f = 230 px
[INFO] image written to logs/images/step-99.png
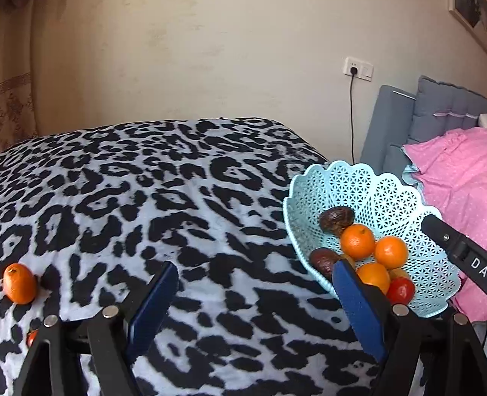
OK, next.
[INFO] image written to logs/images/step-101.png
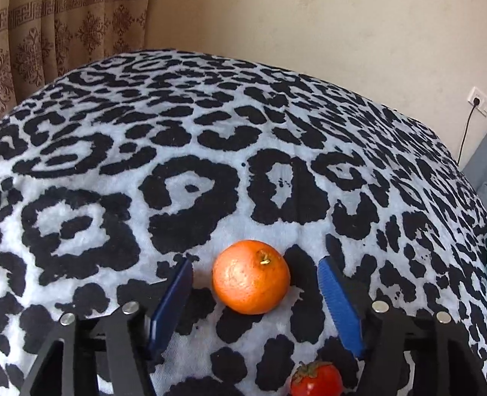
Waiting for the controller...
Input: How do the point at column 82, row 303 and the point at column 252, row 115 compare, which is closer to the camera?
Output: The point at column 82, row 303.
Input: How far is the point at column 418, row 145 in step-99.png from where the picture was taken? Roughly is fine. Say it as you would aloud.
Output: Nine hundred twenty-nine millimetres.
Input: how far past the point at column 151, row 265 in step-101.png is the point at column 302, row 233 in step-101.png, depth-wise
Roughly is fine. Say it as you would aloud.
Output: Thirty-four millimetres.
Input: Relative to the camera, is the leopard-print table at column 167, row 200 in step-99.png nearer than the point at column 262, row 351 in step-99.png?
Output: No.
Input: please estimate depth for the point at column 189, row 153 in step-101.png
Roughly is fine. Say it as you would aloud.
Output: One hundred eighty-two millimetres.
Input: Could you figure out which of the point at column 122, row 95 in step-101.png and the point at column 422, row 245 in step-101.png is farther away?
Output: The point at column 122, row 95 in step-101.png.
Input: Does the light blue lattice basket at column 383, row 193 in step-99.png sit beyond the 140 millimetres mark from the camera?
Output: Yes.
